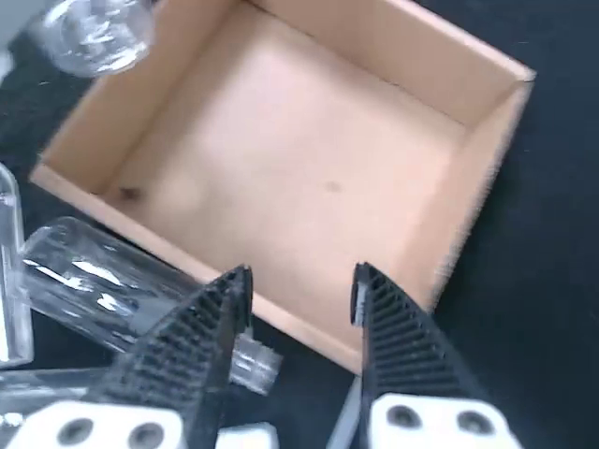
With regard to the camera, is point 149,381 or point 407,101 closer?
point 149,381

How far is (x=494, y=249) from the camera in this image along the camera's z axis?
0.22m

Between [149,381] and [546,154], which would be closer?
[149,381]

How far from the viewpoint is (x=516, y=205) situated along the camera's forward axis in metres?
0.22

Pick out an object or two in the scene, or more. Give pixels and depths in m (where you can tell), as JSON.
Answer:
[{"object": "bare box floor", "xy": [310, 178], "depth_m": 0.230}, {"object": "capless bottle", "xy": [103, 267]}]

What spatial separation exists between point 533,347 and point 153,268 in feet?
0.61

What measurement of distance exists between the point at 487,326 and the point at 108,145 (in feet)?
0.68

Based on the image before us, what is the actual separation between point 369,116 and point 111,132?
136 millimetres

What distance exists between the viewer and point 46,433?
71 millimetres

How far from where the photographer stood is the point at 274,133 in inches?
9.21

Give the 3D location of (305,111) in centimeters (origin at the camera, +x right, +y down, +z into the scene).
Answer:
(0.6, -6.0, 23.7)

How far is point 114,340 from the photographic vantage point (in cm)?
20.0

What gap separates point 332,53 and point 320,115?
3.8 centimetres

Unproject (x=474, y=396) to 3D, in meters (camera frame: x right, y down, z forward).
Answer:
(0.035, 0.035, 0.083)

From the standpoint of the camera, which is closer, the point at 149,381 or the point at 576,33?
the point at 149,381

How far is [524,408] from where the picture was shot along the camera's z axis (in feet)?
0.66

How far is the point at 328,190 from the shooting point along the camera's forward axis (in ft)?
0.75

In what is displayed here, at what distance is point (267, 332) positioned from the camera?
0.21 metres
